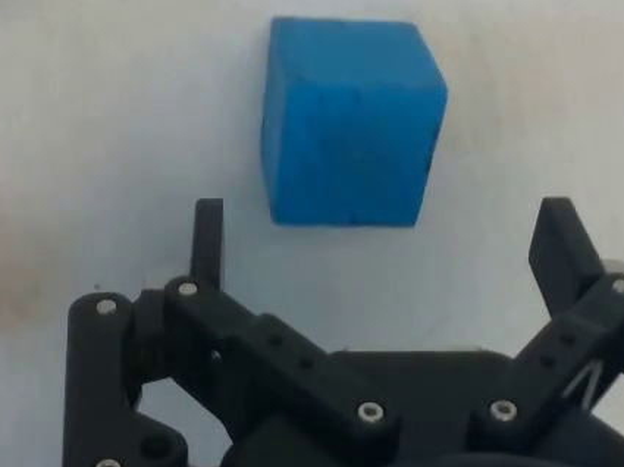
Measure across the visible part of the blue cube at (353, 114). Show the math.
Physical size ~ 6.5 cm
Endpoints: (348, 225), (358, 22)
Size in the image = sqrt((358 - 348)**2 + (225 - 22)**2) = 203 px
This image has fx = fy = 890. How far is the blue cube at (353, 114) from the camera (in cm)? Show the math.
Distance from the camera = focal length * physical size / size in the image = 890 * 6.5 / 203 = 28.5 cm
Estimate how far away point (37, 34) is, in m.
0.291
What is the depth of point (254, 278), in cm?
36.5
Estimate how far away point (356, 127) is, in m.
0.268
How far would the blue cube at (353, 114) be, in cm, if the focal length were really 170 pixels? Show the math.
Distance from the camera = focal length * physical size / size in the image = 170 * 6.5 / 203 = 5.4 cm
